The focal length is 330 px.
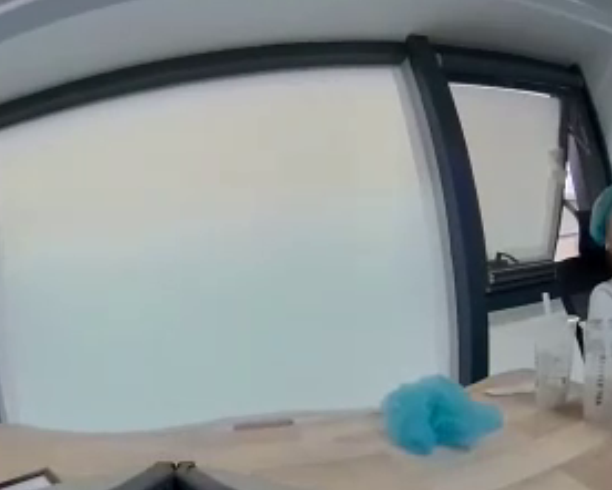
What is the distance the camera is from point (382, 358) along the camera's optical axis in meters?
1.08

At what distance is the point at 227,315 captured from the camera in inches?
38.18

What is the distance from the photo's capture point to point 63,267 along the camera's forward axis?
85.7cm

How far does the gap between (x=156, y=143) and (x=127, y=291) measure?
1.598 feet

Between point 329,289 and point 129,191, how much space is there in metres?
0.69

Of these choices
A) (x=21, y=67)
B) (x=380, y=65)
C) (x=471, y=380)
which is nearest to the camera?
(x=21, y=67)

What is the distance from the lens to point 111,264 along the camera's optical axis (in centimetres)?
90.0

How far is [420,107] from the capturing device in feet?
3.90

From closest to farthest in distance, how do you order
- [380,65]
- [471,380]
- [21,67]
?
[21,67] → [471,380] → [380,65]

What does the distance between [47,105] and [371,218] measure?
3.705 feet

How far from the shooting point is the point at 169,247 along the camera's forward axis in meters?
0.95

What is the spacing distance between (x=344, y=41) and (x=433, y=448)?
118.3 centimetres

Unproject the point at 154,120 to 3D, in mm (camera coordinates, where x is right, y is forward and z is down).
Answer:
(-462, 990, -419)

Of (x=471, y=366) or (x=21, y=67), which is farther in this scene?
(x=471, y=366)

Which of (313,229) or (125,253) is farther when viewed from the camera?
(313,229)

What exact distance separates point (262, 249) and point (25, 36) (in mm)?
913

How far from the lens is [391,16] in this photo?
104.0cm

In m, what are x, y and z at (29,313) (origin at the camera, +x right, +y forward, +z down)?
(-0.867, 0.807, 0.206)

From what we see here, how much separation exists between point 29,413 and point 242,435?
837 millimetres

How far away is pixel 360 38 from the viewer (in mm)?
1137

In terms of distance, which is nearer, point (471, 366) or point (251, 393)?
point (251, 393)

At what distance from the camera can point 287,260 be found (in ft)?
3.39

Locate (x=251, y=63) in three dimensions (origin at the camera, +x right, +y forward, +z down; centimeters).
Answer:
(-14.3, 104.5, -59.1)
